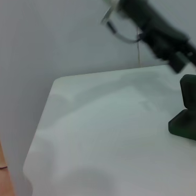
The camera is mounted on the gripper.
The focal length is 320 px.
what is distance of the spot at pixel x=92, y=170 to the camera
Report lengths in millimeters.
around 441 millimeters
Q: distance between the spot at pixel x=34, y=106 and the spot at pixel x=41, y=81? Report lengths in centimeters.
around 7.0 centimeters
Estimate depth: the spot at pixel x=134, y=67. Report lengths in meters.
around 0.795 meters
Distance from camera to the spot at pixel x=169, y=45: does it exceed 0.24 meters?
yes
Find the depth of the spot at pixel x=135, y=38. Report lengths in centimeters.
around 75.9 centimeters
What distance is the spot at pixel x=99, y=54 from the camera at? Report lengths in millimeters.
around 772 millimeters
